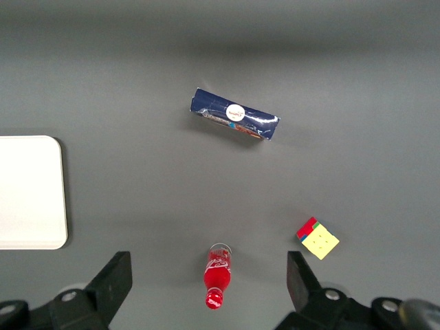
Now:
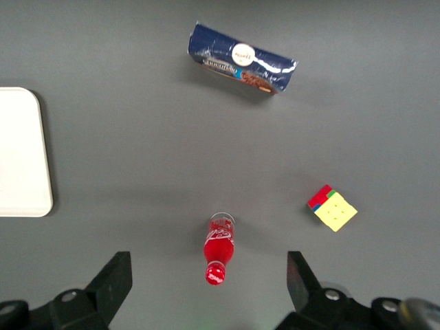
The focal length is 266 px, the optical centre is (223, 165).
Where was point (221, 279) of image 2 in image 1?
[219, 303]
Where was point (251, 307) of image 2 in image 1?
out of view
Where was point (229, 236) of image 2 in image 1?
[226, 264]
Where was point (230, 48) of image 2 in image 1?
[225, 108]
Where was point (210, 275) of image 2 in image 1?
[209, 300]
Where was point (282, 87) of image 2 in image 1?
[268, 138]
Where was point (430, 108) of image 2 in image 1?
[397, 149]
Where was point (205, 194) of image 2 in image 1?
[204, 227]
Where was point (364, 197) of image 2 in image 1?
[346, 228]
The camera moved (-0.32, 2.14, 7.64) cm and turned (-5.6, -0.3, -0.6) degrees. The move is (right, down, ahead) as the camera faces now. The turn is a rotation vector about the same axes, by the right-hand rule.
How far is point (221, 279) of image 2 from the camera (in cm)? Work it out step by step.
In image 1: (219, 303)
Lens distortion: small
With the camera's turn undone = (219, 303) rotated by (5.6, 0.3, 0.6) degrees = (219, 271)
Disparity in y = 271 − 279 = -8 px, too small to triangulate
Depth ≈ 38.5 cm
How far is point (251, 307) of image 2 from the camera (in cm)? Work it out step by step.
In image 1: out of view, so can't triangulate
Depth ≈ 59.6 cm
